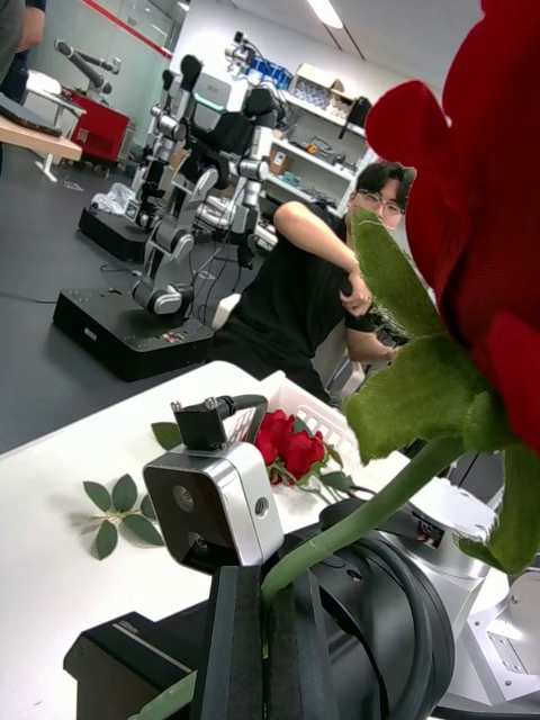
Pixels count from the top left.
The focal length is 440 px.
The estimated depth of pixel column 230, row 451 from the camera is 15 centimetres.
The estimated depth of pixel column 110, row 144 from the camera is 525 centimetres.
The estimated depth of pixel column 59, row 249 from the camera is 320 centimetres.
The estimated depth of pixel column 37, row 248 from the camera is 306 centimetres.
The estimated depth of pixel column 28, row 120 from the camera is 67 centimetres.
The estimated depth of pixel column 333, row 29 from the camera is 528 centimetres.
